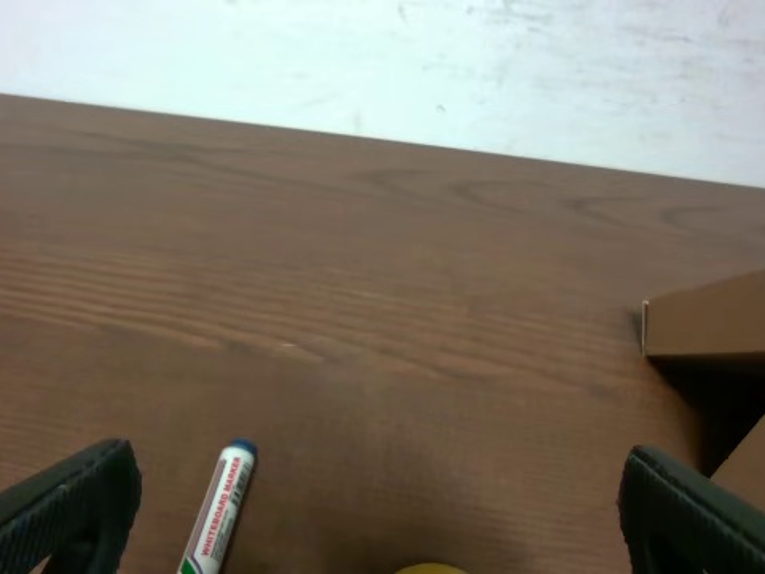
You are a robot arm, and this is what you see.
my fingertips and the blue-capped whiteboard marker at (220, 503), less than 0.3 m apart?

Yes

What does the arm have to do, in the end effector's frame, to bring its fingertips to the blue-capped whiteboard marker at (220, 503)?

0.067 m to the left, 0.109 m down and 0.088 m forward

